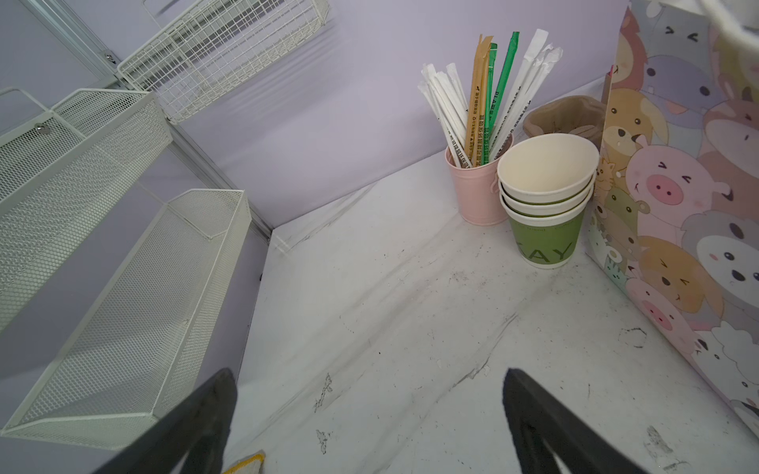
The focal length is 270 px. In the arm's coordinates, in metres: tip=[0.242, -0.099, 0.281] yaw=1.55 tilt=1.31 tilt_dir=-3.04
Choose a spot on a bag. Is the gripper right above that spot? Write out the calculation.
Bag: pixel (673, 231)
Where the gripper would land: below the picture
Gap right in the picture ≈ 0.201 m
Gap up in the picture ≈ 0.115 m
Picture right, in the arm's axes = (cos(yaw), sin(yaw)) = (cos(1.55), sin(1.55)) = (0.021, 1.000)
Picture up, in the arm's axes = (-sin(yaw), cos(yaw)) = (-1.000, 0.021)
Move = gap right · picture right + gap up · picture up = 0.201 · (0.021, 1.000) + 0.115 · (-1.000, 0.021) = (-0.111, 0.203) m
New position = tip + move = (0.242, -0.099) + (-0.111, 0.203) = (0.131, 0.104) m
Distance to move = √((-0.111)² + 0.203²) = 0.231 m
Lined up (within 0.02 m)? 0.231 ≥ 0.02, so no
